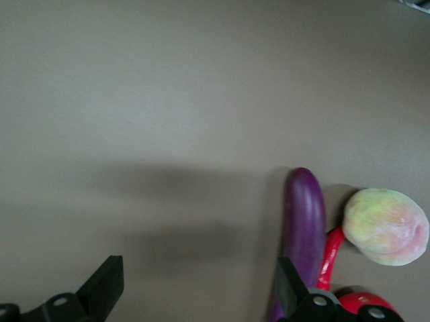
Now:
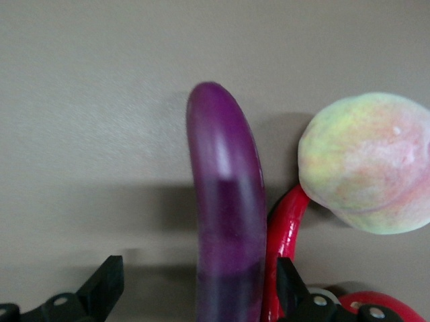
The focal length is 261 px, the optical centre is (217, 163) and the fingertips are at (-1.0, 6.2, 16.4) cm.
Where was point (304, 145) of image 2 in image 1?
[350, 211]
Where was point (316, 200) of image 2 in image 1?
[350, 241]
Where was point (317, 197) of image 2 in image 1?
[352, 240]
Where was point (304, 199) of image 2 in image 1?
[342, 237]
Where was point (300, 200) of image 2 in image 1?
[340, 237]
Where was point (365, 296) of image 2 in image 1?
[363, 295]
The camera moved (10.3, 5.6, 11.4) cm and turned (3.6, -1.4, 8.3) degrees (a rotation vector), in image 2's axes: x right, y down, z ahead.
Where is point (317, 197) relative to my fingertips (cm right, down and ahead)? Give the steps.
In image 1: (352, 240)
Lens distortion: too large to triangulate
Depth by eye ≈ 14.6 cm
Right of the camera = (x - centre x) · depth / focal length = (317 - 217) · 14.6 / 261 = 5.6 cm
Down from the camera = (y - centre y) · depth / focal length = (197 - 163) · 14.6 / 261 = 1.9 cm
From the fingertips = (right, down, depth) - fingertips = (5.6, 1.9, 14.6) - (-1.0, 6.2, 16.4) = (6.6, -4.3, -1.8) cm
Between the fingers? no
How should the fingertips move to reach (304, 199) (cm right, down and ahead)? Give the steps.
In image 1: (342, 237)
Lens distortion: small
Corrected for the turn = (342, 237) rotated by (-3.6, 1.4, -8.3) degrees = (363, 236)
Shift in x = 363 - 304 = 59 px
Pixels from centre = 363 - 217 = 146 px
Depth = (focal length · move right - pixels from centre · move ahead) / shift = (261 · 10.3 - 146 · 11.4) / 59 = (2688.3 - 1664.4) / 59 = 1023.9 / 59 = 17.4 cm
Right of the camera = (x - centre x) · depth / focal length = (304 - 217) · 17.4 / 261 = 5.8 cm
Down from the camera = (y - centre y) · depth / focal length = (199 - 163) · 17.4 / 261 = 2.4 cm
From the fingertips = (right, down, depth) - fingertips = (5.8, 2.4, 17.4) - (-1.0, 6.2, 16.4) = (6.8, -3.8, 1.0) cm
Between the fingers? no
